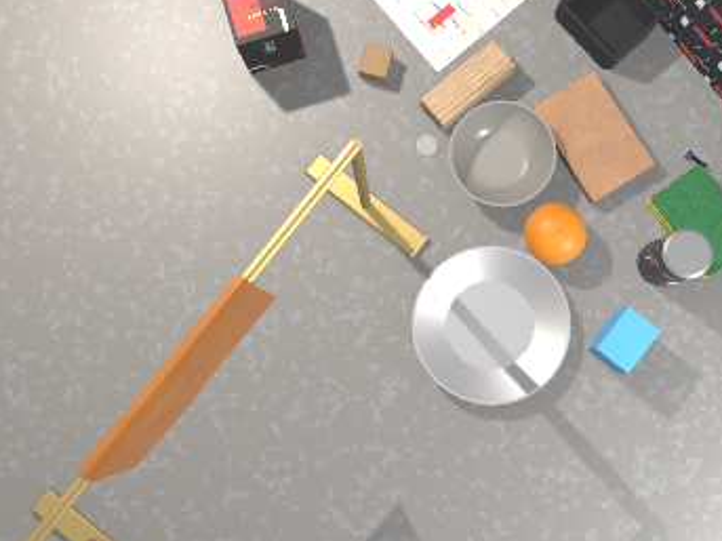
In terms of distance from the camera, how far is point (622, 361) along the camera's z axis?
1237mm

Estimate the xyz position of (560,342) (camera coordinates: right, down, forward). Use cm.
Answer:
(22.7, 8.1, 128.7)

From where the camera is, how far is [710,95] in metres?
1.324

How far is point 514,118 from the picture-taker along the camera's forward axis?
51.49 inches

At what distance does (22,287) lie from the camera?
133.1cm

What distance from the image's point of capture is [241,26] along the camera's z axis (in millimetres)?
1220

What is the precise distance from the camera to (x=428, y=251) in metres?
1.320

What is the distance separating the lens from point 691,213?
1280 millimetres

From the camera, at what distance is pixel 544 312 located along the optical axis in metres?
1.301

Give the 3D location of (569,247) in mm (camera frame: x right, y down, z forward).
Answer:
(231, -26, 1257)

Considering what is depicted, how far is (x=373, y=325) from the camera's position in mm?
1316

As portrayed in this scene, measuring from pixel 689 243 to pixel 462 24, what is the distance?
0.381 metres

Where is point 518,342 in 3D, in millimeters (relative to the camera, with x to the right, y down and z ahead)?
(181, 82, 1305)
